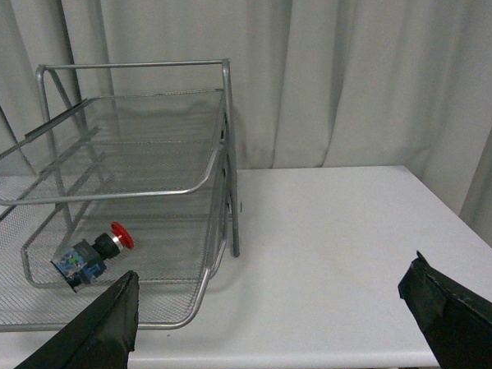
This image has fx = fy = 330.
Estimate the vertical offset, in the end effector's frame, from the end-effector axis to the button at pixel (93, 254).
down: 0.153 m
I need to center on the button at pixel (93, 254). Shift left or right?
left
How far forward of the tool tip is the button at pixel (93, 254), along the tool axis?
0.192 m
